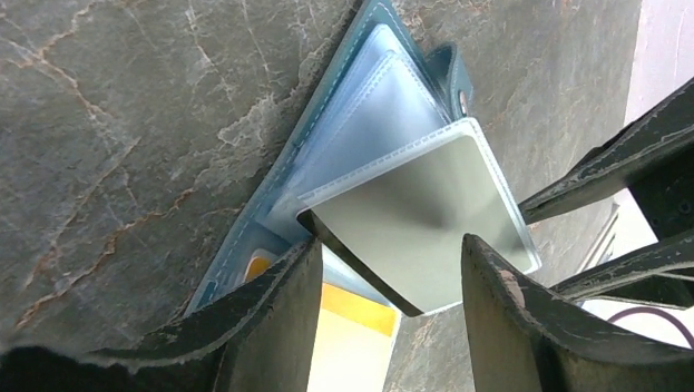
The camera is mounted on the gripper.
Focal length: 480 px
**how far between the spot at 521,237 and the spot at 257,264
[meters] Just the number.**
0.085

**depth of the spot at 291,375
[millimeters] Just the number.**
104

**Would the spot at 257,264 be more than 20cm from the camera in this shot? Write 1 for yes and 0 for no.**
0

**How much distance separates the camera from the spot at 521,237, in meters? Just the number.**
0.156

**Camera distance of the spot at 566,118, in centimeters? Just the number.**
34.7

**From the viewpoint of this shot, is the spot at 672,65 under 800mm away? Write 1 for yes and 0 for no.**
1

